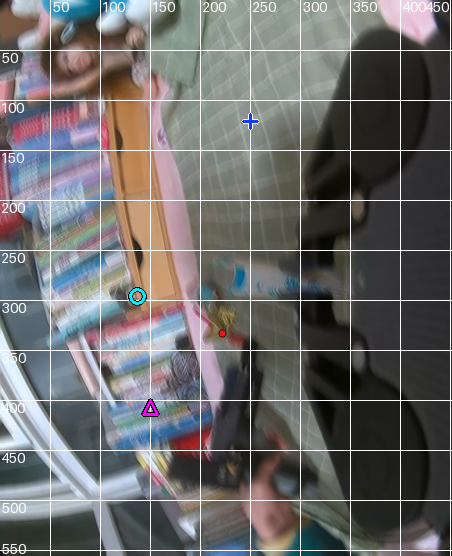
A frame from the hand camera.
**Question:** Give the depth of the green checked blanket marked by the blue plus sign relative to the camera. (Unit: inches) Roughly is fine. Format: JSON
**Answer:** {"result_in": 8}

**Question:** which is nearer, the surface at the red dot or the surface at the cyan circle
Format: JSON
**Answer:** {"result": "surface at the red dot"}

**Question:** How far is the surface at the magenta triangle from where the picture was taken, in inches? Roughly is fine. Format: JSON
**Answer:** {"result_in": 23}

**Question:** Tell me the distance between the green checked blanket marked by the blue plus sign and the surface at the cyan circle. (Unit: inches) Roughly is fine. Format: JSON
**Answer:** {"result_in": 17}

